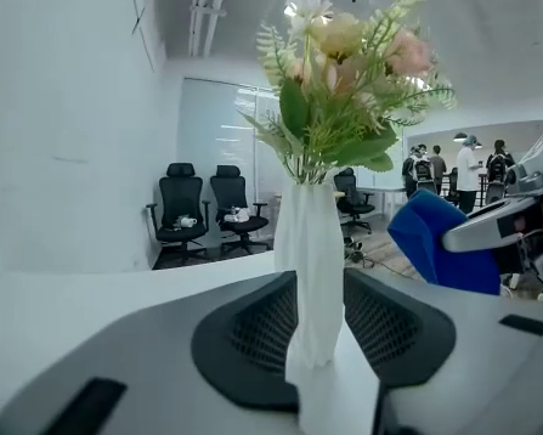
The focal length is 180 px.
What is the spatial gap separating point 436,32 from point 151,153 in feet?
15.588

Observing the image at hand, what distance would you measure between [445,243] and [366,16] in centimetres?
344.9

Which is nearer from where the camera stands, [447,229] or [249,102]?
[447,229]

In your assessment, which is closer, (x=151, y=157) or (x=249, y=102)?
(x=151, y=157)

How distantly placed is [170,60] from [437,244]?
308.1 cm

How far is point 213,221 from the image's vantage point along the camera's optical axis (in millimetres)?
2457

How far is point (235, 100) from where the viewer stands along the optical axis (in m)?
2.300

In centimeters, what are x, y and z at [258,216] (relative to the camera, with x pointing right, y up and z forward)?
(-17.4, 0.6, 243.5)

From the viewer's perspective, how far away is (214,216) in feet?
8.064

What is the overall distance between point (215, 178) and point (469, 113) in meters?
5.614

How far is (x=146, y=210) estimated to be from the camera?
71.21 inches

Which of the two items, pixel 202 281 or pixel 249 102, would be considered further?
pixel 249 102

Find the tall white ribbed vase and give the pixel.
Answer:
(316, 253)

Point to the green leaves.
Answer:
[326,125]

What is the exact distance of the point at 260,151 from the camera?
2605 millimetres

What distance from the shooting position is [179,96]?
2.030 meters

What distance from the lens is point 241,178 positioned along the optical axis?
8.229ft

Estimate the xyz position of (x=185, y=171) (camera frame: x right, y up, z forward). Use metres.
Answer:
(-1.067, 0.521, 2.193)

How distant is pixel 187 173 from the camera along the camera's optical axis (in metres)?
2.204
